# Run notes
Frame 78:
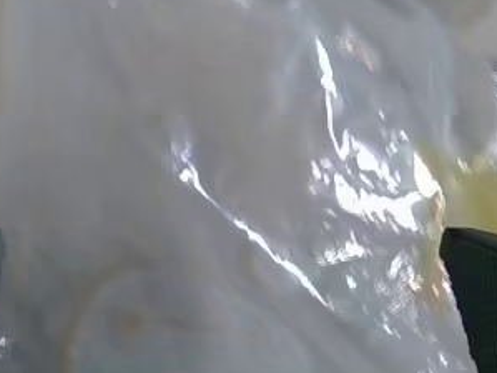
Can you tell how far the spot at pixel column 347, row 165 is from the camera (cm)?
15.1 centimeters
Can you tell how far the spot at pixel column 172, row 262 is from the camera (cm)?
11.3 centimeters
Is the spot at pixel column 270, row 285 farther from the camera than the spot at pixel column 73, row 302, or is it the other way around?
the spot at pixel column 270, row 285
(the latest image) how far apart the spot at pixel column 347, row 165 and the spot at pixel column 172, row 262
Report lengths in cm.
5.5 centimeters
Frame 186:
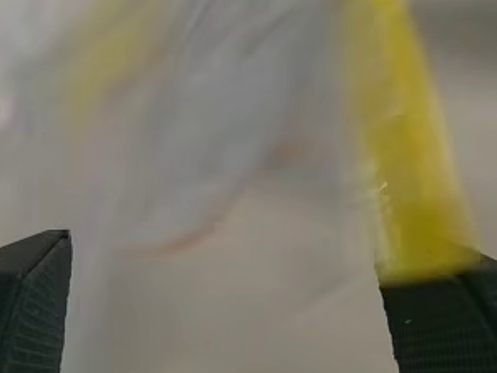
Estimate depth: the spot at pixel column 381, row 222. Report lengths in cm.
8.7 centimeters
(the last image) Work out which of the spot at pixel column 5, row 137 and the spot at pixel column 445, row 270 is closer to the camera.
the spot at pixel column 445, row 270
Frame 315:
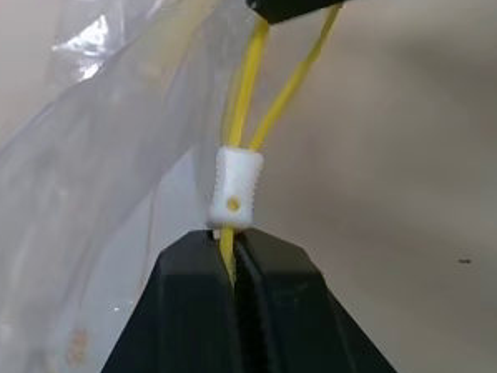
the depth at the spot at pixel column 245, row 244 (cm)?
9.2 centimeters
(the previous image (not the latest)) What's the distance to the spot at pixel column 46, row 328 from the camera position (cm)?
8.0 centimeters
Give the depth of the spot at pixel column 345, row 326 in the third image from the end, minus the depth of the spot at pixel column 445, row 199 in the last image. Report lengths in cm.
-3.0 centimeters
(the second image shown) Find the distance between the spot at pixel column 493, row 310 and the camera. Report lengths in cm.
7.4 centimeters
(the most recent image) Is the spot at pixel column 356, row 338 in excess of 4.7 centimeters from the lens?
yes
